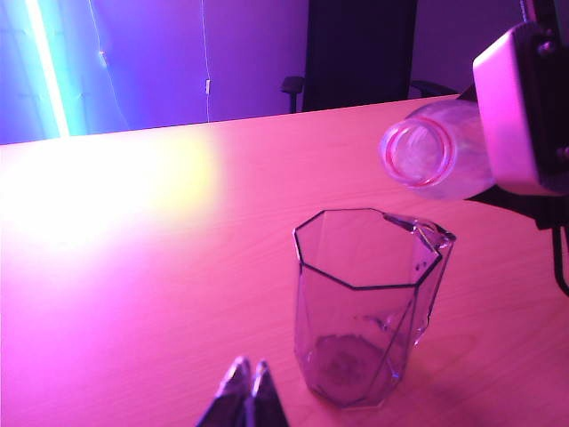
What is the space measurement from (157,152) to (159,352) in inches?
15.14

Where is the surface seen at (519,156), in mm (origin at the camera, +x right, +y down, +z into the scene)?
(103, -26, 183)

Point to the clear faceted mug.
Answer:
[364, 303]

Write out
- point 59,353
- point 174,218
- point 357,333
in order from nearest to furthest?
point 357,333
point 59,353
point 174,218

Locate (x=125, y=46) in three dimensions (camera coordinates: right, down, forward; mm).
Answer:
(-675, -682, 1647)

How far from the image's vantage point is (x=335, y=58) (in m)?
1.74

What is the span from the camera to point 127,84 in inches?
67.35

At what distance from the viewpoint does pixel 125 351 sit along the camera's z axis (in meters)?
0.28

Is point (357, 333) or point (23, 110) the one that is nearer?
point (357, 333)

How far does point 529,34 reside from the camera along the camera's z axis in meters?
0.18

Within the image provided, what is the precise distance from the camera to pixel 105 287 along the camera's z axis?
339 millimetres

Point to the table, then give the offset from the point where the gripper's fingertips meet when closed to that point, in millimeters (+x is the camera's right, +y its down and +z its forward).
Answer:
(134, 268), offset (-132, 10, 268)

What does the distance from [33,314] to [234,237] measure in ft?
0.59

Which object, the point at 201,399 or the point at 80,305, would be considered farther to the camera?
the point at 80,305

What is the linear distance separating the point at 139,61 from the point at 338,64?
838 mm

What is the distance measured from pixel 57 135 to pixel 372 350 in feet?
6.03

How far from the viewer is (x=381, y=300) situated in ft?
0.64

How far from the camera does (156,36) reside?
1.67 metres

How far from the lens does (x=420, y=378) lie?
27.0 centimetres
